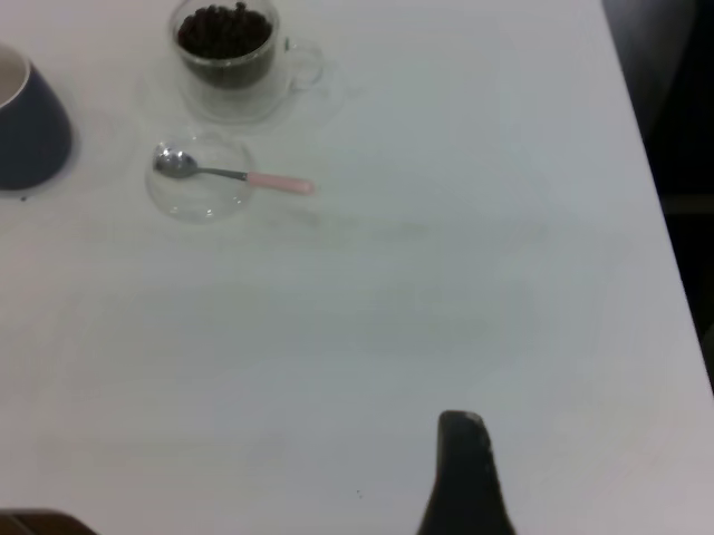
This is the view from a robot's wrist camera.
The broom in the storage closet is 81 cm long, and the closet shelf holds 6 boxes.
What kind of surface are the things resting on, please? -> A plain white tabletop
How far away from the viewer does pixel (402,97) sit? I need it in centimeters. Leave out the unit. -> 60.1
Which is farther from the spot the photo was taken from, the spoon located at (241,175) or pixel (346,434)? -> spoon located at (241,175)
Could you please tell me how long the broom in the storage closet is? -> 81 cm
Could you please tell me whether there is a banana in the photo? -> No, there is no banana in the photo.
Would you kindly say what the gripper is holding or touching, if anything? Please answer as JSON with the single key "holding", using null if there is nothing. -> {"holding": null}
